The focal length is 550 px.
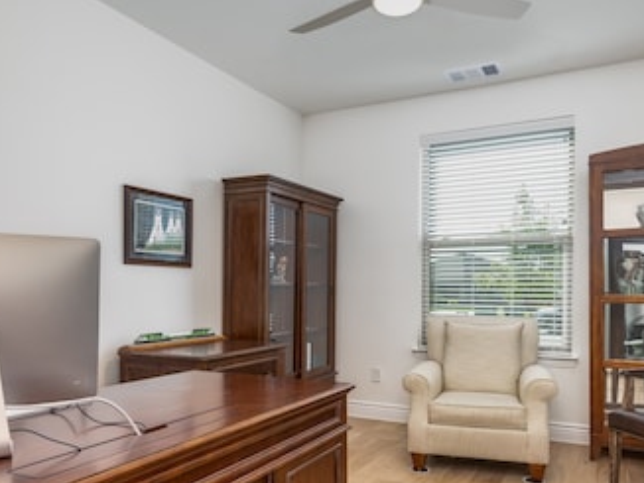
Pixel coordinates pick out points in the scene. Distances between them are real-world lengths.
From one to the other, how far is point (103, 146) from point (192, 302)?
3.88 feet

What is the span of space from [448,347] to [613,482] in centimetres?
136

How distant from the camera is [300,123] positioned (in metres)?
5.24

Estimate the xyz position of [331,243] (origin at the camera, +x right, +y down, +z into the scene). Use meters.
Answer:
(0.09, 0.03, 4.81)

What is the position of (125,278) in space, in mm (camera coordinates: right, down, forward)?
(-1182, 236, 3353)

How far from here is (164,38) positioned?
3.72 m

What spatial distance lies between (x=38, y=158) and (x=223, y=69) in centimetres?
173

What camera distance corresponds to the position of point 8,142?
2747 mm

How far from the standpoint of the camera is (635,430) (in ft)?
8.86

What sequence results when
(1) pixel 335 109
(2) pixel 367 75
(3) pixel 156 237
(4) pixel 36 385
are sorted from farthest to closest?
(1) pixel 335 109 → (2) pixel 367 75 → (3) pixel 156 237 → (4) pixel 36 385

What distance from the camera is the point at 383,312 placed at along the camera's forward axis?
4753 mm

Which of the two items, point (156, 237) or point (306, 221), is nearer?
point (156, 237)

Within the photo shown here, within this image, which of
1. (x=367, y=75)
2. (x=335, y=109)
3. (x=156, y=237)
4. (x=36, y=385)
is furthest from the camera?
(x=335, y=109)

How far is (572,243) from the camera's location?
409 cm

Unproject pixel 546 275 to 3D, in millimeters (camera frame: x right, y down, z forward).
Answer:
(1725, 268, 4205)

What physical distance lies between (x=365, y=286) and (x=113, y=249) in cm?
228

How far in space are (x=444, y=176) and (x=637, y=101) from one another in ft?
4.79

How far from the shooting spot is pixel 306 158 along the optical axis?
17.2 ft

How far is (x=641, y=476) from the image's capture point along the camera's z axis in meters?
3.25

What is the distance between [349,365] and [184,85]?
2636 millimetres

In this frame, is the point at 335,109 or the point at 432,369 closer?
the point at 432,369

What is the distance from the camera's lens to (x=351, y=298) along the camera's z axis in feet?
16.1

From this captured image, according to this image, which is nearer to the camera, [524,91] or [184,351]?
[184,351]
